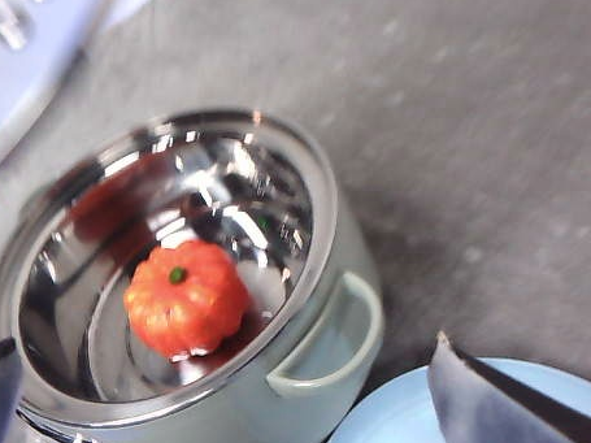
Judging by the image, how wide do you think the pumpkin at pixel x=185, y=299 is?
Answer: Around 78 mm across.
